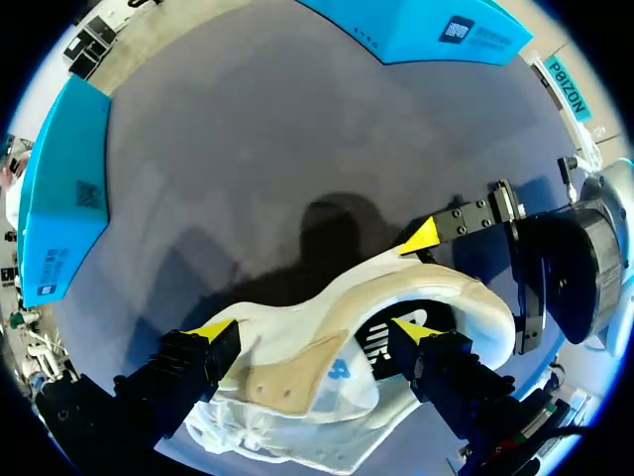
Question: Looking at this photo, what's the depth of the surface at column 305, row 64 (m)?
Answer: The camera is 0.176 m from the surface at column 305, row 64.

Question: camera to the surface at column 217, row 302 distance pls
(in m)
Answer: Depth: 0.178 m.

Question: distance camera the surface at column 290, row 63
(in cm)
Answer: 17.6 cm, roughly.

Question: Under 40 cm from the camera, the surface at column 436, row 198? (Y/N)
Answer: Y

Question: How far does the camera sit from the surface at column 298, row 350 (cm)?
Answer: It's roughly 9.0 cm from the lens.

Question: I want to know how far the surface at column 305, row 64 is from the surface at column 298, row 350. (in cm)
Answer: Somewhere around 27.0 cm.

